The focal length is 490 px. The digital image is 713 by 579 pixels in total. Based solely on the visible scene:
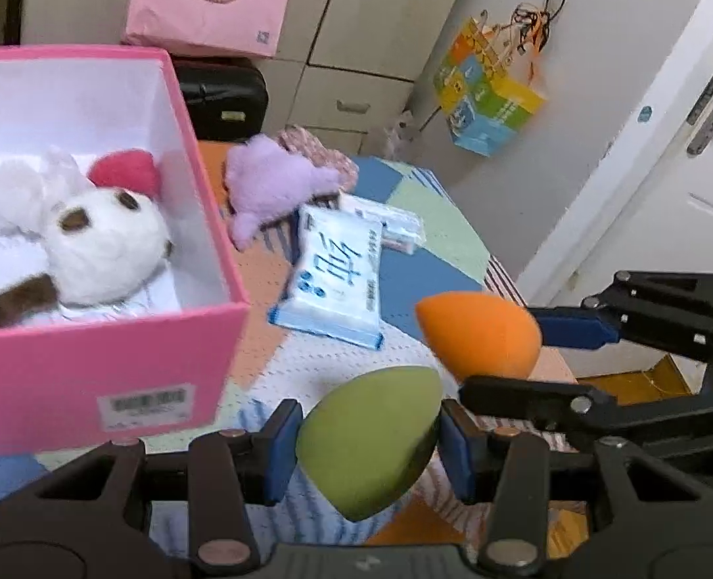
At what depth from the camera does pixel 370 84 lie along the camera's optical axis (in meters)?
1.268

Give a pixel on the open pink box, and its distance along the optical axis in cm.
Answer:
(31,377), 17.1 cm

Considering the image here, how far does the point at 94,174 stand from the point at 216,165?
0.135m

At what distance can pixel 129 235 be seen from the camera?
0.891 ft

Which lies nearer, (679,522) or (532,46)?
(679,522)

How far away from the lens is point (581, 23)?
0.815m

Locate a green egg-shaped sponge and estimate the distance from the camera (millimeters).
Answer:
(372, 440), 134 millimeters

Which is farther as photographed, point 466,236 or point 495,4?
point 495,4

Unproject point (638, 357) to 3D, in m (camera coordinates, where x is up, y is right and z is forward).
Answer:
(-0.233, 0.971, 1.483)

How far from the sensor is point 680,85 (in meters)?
0.697

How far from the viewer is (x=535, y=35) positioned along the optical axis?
88.2cm

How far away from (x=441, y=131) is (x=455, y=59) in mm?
245

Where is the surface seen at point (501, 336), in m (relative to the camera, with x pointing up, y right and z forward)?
(-0.018, 0.055, 0.181)

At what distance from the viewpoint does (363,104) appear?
4.299ft

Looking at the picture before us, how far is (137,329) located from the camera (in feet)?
0.594

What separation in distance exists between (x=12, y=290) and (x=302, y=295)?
0.658ft

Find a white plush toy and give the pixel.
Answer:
(110,255)

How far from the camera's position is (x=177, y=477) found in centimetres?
9.0

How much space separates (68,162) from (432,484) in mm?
351

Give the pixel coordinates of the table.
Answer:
(425, 232)

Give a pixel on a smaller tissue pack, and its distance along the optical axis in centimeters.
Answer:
(386, 219), 44.8 centimeters

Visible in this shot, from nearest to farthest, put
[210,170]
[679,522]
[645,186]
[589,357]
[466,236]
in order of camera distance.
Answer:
[679,522], [210,170], [466,236], [645,186], [589,357]

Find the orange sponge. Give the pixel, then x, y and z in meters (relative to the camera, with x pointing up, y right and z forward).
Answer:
[481, 334], at (-0.017, 0.048, 0.184)
